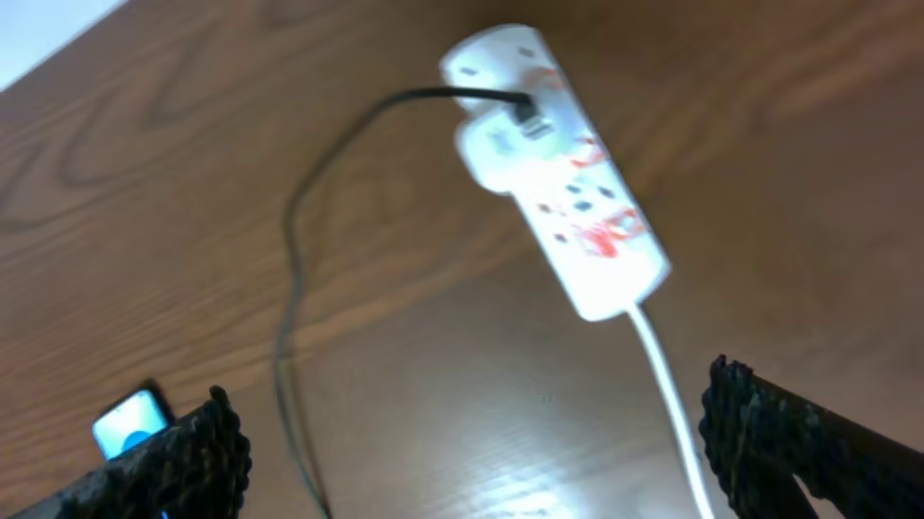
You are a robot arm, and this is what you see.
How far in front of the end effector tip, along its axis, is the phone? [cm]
about 23.0 centimetres
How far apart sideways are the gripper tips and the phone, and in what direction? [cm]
left: 27.6 centimetres
